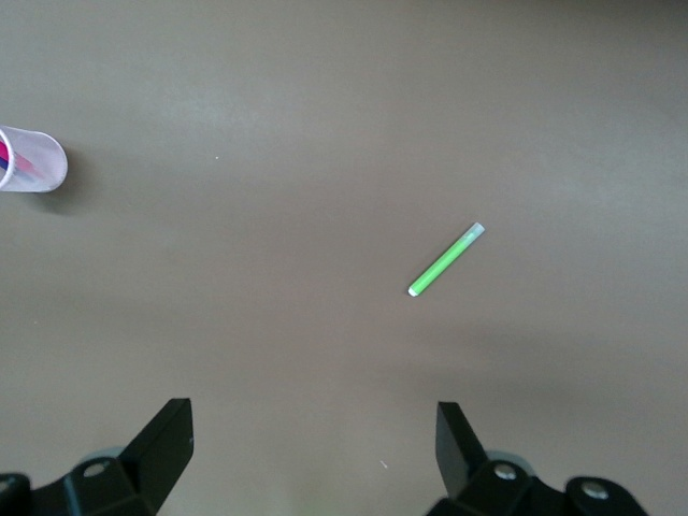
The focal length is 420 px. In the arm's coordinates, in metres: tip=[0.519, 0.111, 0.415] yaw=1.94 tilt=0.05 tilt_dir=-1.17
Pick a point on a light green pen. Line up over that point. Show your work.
Light green pen: pixel (453, 253)
Spot straight below the gripper: (350, 267)
Offset right in the picture ≈ 0.139 m
Offset up in the picture ≈ 0.019 m
Picture right, in the arm's axes = (cos(yaw), sin(yaw)) = (cos(1.94), sin(1.94)) = (-0.361, 0.933)
Picture up, in the arm's axes = (-sin(yaw), cos(yaw)) = (-0.933, -0.361)
Move = offset right × picture right + offset up × picture up = 0.139 × (-0.361, 0.933) + 0.019 × (-0.933, -0.361) = (-0.068, 0.123) m
New position = tip + move = (0.519, 0.111) + (-0.068, 0.123) = (0.451, 0.234) m
Length of the move = √((-0.068)² + 0.123²) = 0.141 m
Lined up before the move (within 0.02 m)? 0.141 ≥ 0.02, so no
